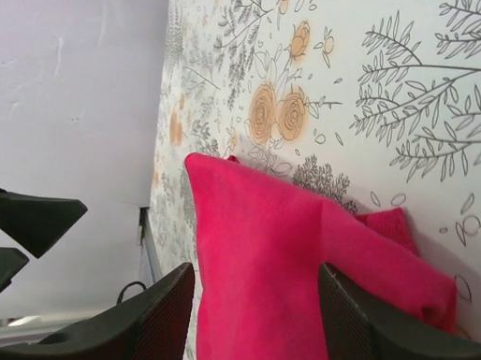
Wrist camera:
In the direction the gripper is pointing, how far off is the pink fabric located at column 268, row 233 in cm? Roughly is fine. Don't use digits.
Three centimetres
